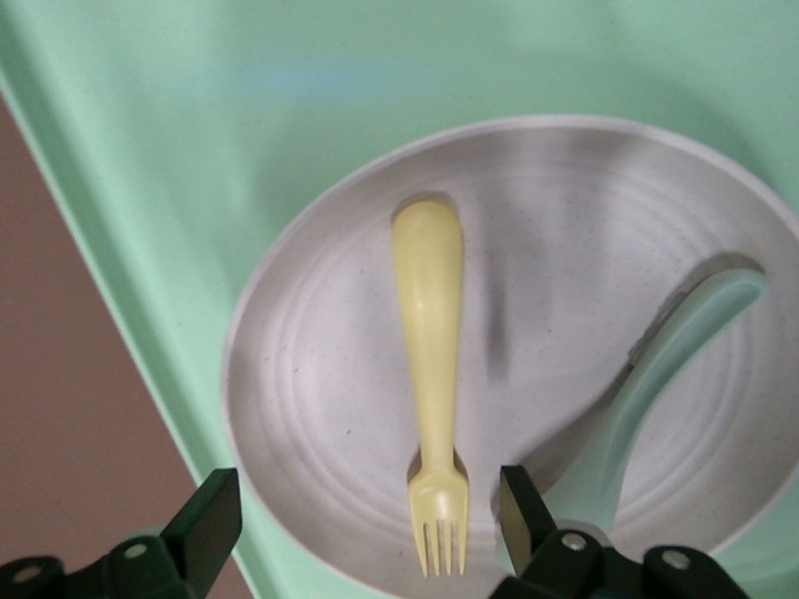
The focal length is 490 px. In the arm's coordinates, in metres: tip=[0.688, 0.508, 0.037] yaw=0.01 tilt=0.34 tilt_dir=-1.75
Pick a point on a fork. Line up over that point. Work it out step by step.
Fork: pixel (426, 236)
Where the gripper would land: (378, 423)
Gap right in the picture ≈ 0.019 m
Gap up in the picture ≈ 0.079 m
Picture right, in the arm's axes = (cos(yaw), sin(yaw)) = (cos(0.01), sin(0.01)) = (1.000, 0.010)
Picture up, in the arm's axes = (-sin(yaw), cos(yaw)) = (-0.010, 1.000)
Move = gap right × picture right + gap up × picture up = 0.019 × (1.000, 0.010) + 0.079 × (-0.010, 1.000) = (0.018, 0.079) m
Target = tip + move = (0.688, 0.508) + (0.018, 0.079) = (0.706, 0.587) m
Distance to move = √(0.018² + 0.079²) = 0.081 m
Already lined up (within 0.02 m)? 0.081 ≥ 0.02, so no
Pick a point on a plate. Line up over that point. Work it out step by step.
Plate: pixel (592, 215)
Where the gripper would land: (378, 423)
Gap right in the picture ≈ 0.072 m
Gap up in the picture ≈ 0.082 m
Picture right, in the arm's axes = (cos(yaw), sin(yaw)) = (cos(0.01), sin(0.01)) = (1.000, 0.010)
Picture up, in the arm's axes = (-sin(yaw), cos(yaw)) = (-0.010, 1.000)
Move = gap right × picture right + gap up × picture up = 0.072 × (1.000, 0.010) + 0.082 × (-0.010, 1.000) = (0.071, 0.083) m
Target = tip + move = (0.688, 0.508) + (0.071, 0.083) = (0.759, 0.591) m
Distance to move = √(0.071² + 0.083²) = 0.109 m
Already lined up (within 0.02 m)? 0.109 ≥ 0.02, so no
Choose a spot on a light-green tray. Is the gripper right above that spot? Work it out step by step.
Light-green tray: pixel (184, 125)
Where the gripper would land: (378, 423)
Gap right in the picture ≈ -0.057 m
Gap up in the picture ≈ 0.111 m
Picture right, in the arm's axes = (cos(yaw), sin(yaw)) = (cos(0.01), sin(0.01)) = (1.000, 0.010)
Picture up, in the arm's axes = (-sin(yaw), cos(yaw)) = (-0.010, 1.000)
Move = gap right × picture right + gap up × picture up = -0.057 × (1.000, 0.010) + 0.111 × (-0.010, 1.000) = (-0.058, 0.110) m
Target = tip + move = (0.688, 0.508) + (-0.058, 0.110) = (0.630, 0.618) m
Distance to move = √((-0.058)² + 0.110²) = 0.124 m
Lined up (within 0.02 m)? 0.124 ≥ 0.02, so no
